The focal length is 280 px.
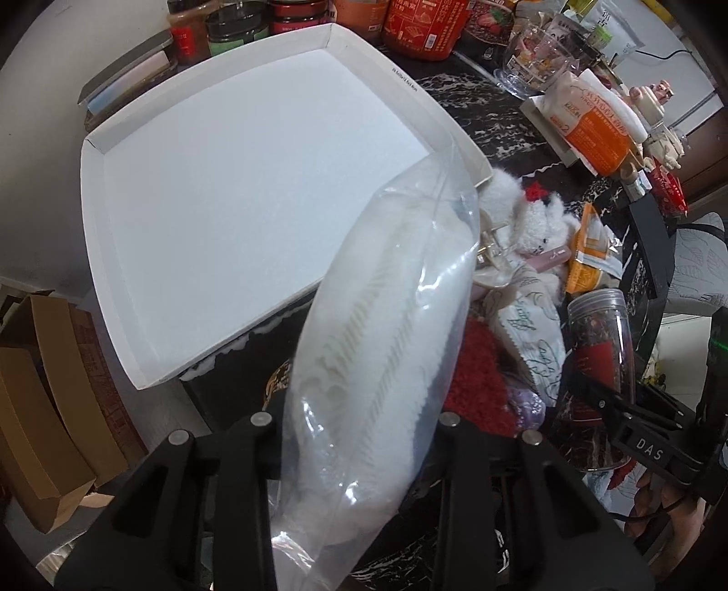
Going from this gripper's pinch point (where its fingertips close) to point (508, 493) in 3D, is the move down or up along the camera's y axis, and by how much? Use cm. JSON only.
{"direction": "down", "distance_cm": 2.5}

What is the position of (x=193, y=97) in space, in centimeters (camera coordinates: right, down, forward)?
(-17.8, -21.3, 21.1)

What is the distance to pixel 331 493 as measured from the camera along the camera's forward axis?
65 mm

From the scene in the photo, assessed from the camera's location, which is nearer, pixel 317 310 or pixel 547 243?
pixel 317 310

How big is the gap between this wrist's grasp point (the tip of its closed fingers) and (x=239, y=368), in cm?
10.0

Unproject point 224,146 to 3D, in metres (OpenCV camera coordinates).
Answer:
(-0.117, -0.130, 0.206)

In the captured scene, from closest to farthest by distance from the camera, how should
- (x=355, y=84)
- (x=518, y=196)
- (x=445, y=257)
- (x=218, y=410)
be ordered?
(x=445, y=257), (x=218, y=410), (x=518, y=196), (x=355, y=84)

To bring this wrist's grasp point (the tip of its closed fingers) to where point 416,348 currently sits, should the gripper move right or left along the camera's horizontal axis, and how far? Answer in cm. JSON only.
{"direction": "right", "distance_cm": 1.8}

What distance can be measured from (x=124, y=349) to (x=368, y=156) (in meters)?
0.244

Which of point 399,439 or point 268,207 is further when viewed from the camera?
point 268,207

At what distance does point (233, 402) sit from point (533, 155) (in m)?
0.409

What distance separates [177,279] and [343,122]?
0.650 ft

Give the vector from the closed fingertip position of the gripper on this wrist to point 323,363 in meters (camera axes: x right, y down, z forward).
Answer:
(-0.009, -0.015, -0.053)

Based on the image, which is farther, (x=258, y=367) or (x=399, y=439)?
(x=258, y=367)

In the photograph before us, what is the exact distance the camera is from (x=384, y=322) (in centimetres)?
8.0

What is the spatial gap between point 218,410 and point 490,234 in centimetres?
22.7

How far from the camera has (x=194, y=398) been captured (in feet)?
0.573

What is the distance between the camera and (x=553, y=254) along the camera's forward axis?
8.33 inches

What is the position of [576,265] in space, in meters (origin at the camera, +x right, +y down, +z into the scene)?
(0.211, -0.026, 0.206)

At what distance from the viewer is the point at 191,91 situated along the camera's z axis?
205mm

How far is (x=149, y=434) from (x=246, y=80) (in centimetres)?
61.1

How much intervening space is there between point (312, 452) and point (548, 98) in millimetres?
450

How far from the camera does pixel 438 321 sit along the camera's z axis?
0.083m

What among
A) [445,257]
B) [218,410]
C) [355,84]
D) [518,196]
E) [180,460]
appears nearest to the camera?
[180,460]

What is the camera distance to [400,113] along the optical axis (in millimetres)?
236

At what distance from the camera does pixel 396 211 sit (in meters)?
0.089

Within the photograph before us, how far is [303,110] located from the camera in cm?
22.4
